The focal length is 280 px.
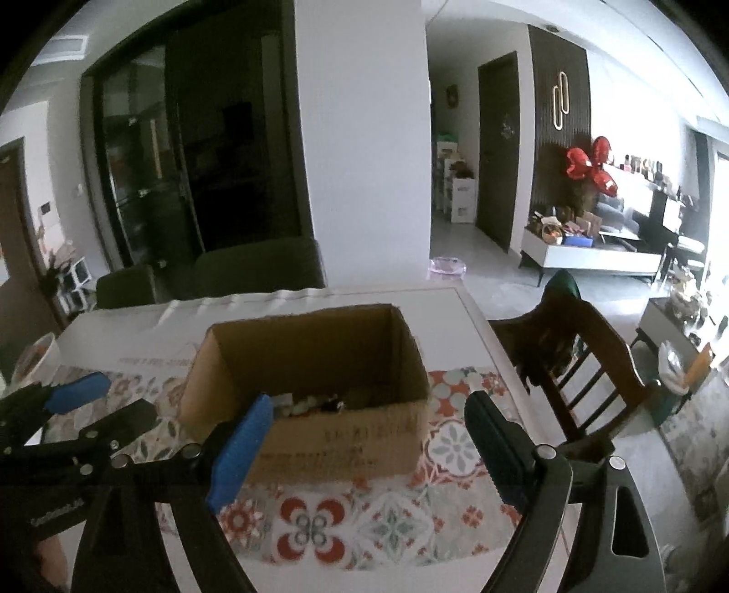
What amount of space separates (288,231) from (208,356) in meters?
1.31

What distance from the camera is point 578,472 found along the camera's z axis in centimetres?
5.7

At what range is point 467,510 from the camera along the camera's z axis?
0.806 ft

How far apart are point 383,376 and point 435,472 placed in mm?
151

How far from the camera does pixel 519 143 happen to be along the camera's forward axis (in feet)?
6.17

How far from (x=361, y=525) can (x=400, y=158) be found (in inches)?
52.08

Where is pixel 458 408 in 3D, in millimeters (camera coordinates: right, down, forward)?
(127, 133, 368)

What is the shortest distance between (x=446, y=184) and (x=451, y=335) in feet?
10.96

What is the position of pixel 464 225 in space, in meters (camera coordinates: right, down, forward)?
(1.207, -1.125, 3.285)

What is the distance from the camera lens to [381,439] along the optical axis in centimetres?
23.0

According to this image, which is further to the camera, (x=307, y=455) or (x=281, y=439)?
(x=307, y=455)

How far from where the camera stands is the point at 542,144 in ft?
5.42

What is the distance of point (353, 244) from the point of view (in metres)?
1.39

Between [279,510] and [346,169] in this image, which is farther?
[346,169]

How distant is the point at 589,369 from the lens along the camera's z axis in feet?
3.99

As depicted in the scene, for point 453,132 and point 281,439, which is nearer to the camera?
point 281,439

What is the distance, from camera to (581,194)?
5.734 ft

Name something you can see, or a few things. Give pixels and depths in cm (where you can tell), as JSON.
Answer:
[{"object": "open cardboard box", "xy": [337, 438], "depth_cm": 22.2}, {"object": "patterned tablecloth", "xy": [387, 525], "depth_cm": 24.2}, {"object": "white pillar", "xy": [365, 137], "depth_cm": 108.6}, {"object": "white bowl", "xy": [39, 358]}, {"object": "wooden chair", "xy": [579, 365], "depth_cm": 43.5}]
